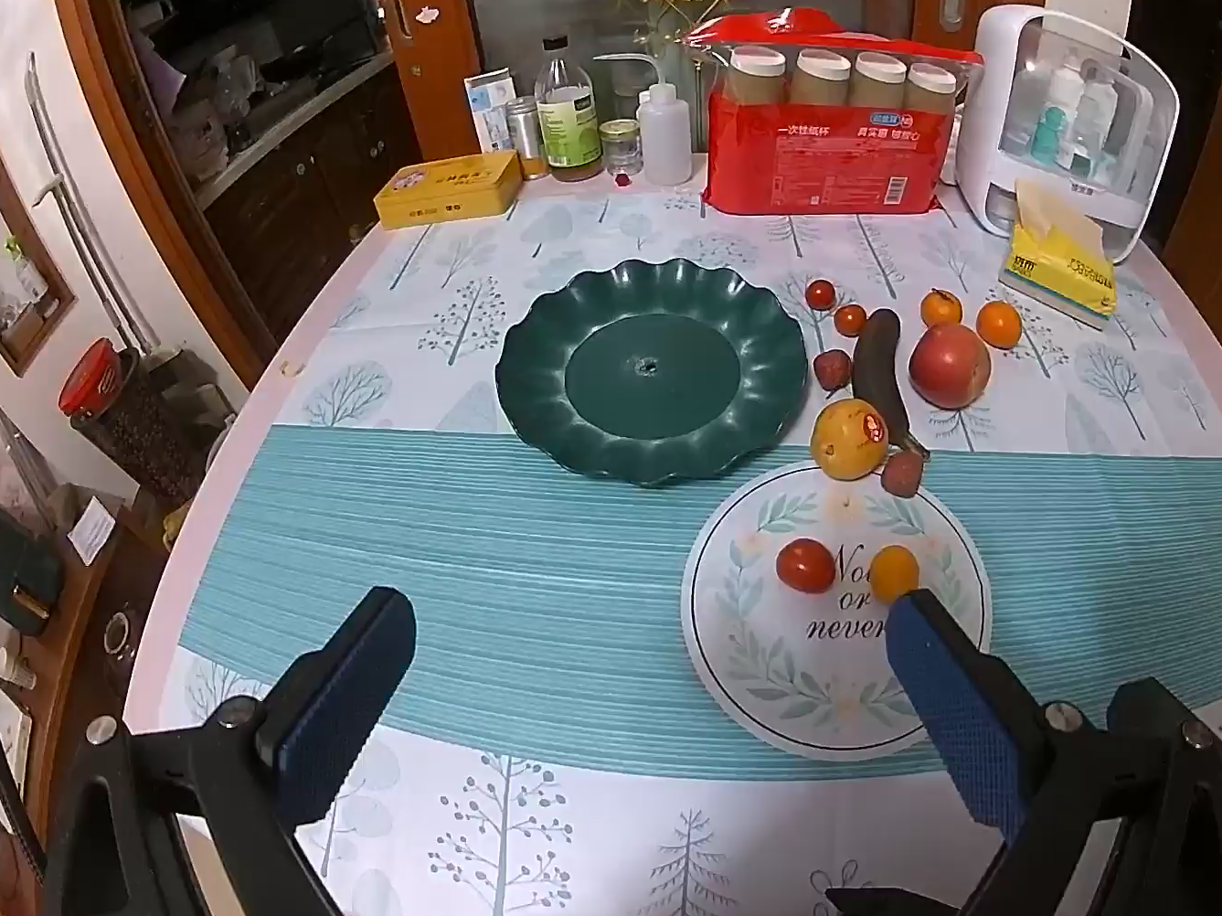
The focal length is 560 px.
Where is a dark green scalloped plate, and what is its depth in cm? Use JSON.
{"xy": [538, 364], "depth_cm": 44.8}
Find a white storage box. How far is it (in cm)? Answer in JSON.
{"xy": [1068, 126], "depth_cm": 45.8}
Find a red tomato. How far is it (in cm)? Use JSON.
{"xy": [805, 565], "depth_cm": 31.2}
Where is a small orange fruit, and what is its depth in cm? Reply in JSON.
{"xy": [895, 571], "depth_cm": 30.3}
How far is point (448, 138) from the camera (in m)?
0.744
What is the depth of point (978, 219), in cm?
58.5
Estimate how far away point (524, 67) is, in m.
0.656
